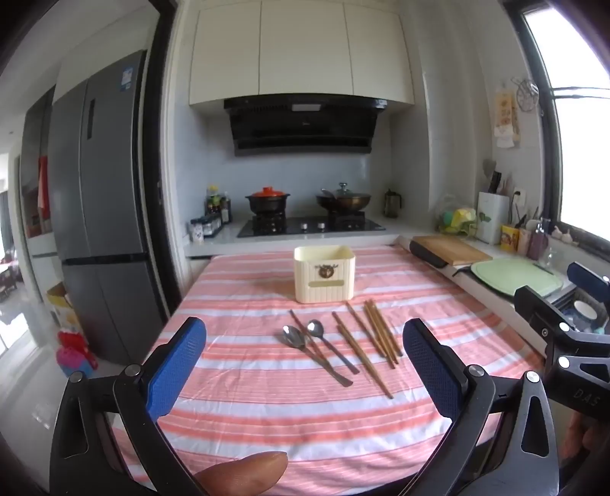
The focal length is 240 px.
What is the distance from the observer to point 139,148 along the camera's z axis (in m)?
0.777

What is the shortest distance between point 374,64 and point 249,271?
50.90 inches

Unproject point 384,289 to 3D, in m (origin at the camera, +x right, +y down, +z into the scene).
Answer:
(0.249, 0.112, 0.687)

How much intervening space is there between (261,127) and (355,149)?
24.42 inches

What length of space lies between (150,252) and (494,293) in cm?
131.5

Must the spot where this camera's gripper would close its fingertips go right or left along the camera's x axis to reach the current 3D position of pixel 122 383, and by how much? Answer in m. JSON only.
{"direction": "left", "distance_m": 0.063}

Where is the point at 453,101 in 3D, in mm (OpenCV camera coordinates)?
(854, -857, 930)

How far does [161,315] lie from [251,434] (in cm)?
101.9

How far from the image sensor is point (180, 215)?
38.62 inches

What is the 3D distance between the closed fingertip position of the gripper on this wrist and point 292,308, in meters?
0.495

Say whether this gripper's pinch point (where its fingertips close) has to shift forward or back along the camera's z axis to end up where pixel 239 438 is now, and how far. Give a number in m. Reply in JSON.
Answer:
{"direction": "forward", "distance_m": 0.122}

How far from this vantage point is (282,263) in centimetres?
91.5

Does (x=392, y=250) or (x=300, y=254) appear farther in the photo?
(x=392, y=250)

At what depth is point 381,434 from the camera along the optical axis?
252 mm

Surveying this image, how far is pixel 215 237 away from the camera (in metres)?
1.138

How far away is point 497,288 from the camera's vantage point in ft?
1.568

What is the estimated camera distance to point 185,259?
1011 mm

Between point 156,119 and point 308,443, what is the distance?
115.7 cm

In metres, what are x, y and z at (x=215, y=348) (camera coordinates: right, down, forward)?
(-0.188, 0.208, 0.455)

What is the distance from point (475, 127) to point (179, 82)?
1505mm

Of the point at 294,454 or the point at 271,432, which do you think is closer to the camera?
the point at 294,454

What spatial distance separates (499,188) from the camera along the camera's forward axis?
0.835 metres

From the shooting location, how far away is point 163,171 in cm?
82.8

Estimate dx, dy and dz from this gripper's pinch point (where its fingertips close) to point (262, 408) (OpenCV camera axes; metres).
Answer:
(-0.065, 0.215, 0.183)

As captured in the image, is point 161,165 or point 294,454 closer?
point 294,454

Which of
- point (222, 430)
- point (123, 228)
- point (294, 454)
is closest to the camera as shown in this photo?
point (294, 454)

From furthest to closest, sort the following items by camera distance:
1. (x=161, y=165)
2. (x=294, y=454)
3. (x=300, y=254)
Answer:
(x=161, y=165)
(x=300, y=254)
(x=294, y=454)
